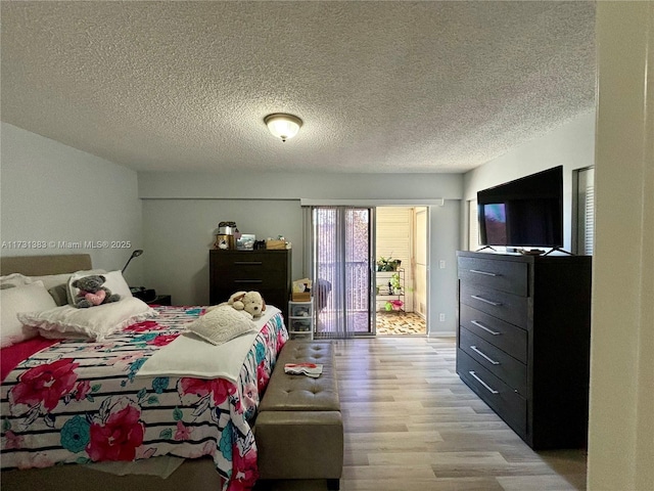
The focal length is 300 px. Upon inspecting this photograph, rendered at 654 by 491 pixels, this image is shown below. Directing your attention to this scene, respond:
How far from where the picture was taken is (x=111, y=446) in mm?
1477

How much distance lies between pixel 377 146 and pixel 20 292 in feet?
9.95

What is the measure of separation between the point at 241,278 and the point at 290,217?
1099mm

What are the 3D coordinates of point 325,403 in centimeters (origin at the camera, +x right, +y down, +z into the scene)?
(-1, 93, 174)

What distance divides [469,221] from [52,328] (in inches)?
175

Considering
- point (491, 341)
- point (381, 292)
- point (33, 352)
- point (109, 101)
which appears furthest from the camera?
point (381, 292)

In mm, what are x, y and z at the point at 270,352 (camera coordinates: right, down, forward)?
(-437, 823, 2289)

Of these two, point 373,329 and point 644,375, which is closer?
point 644,375

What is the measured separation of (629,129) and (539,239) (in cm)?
243

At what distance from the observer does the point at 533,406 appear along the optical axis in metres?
2.00

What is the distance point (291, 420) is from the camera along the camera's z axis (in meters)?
1.63

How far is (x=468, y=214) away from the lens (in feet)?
13.6

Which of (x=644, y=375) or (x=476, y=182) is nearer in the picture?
(x=644, y=375)

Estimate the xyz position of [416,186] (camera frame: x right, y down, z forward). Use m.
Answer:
(1.27, -0.84, 4.22)

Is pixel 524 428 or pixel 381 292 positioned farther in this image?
pixel 381 292

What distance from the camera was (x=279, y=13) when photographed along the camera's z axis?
49.8 inches

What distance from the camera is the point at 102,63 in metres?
1.60

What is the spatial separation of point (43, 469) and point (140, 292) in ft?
7.56

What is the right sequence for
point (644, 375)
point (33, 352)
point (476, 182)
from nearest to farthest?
point (644, 375) → point (33, 352) → point (476, 182)

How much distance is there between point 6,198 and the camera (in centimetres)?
237

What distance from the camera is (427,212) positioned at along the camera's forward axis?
14.3 ft

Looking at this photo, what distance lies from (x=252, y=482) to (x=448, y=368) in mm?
2426

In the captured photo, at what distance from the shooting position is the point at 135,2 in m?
1.21
